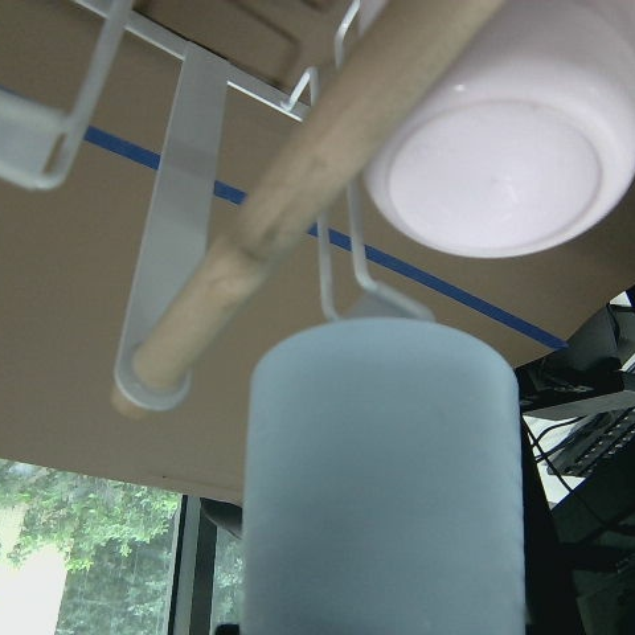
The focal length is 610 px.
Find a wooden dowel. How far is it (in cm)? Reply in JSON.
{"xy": [414, 40], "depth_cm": 8.9}
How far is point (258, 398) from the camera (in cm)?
13.0
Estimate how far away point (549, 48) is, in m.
0.110
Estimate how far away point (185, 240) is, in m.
0.196
